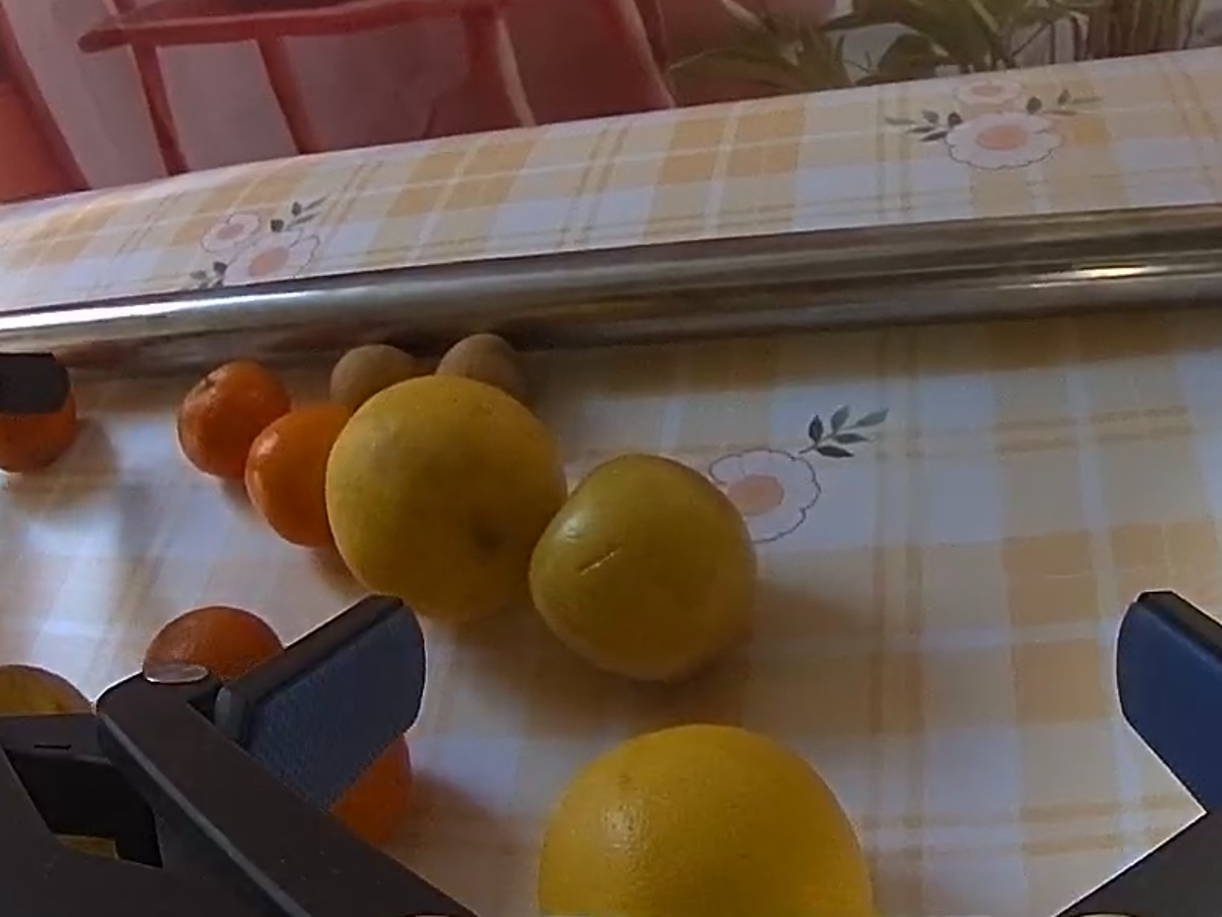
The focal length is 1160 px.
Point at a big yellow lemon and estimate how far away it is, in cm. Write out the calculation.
Pixel: (648, 563)
Endpoints: (564, 506), (739, 639)
Span in pixels = sqrt((739 - 564)^2 + (639 - 506)^2) = 220 px
Actual span ≈ 4.5 cm
Distance = focal length * actual span / span in pixels = 1160 * 4.5 / 220 = 23.7 cm
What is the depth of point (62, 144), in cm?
82.2
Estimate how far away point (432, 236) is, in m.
0.392
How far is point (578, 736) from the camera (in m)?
0.233
